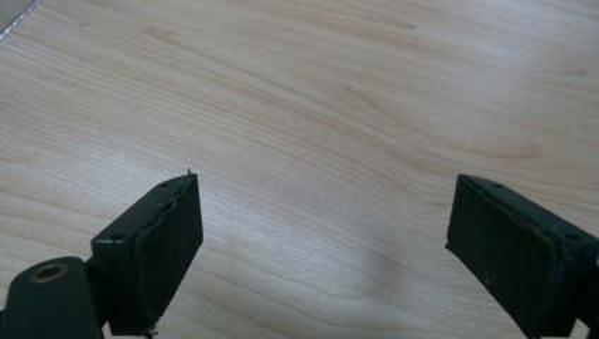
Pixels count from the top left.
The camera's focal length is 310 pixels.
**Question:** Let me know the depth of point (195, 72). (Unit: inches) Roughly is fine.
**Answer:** 6

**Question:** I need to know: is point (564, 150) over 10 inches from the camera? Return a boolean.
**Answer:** false

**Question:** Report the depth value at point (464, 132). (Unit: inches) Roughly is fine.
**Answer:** 6

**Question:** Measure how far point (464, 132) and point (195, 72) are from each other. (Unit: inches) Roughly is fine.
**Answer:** 5

